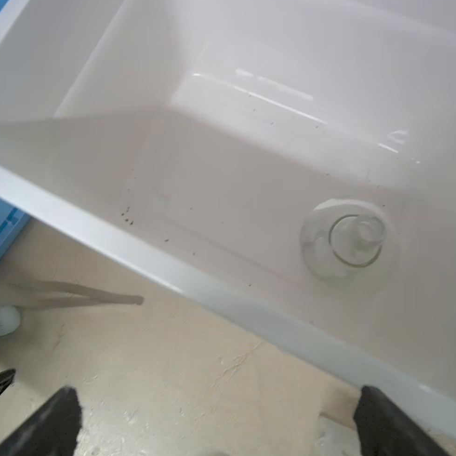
[INFO] the white bin near (260, 327) left/right of gripper: right
